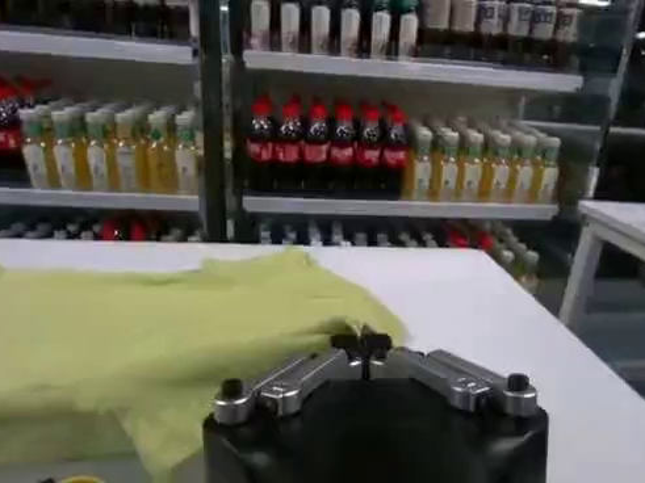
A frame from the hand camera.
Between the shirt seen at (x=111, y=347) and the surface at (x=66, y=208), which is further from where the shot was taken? The surface at (x=66, y=208)
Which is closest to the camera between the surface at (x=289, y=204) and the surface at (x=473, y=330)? The surface at (x=473, y=330)
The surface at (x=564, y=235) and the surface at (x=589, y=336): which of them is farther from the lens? The surface at (x=589, y=336)
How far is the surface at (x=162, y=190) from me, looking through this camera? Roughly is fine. Around 117 centimetres
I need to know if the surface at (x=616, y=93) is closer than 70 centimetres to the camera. No
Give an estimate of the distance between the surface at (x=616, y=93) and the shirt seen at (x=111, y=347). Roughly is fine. Around 120 centimetres
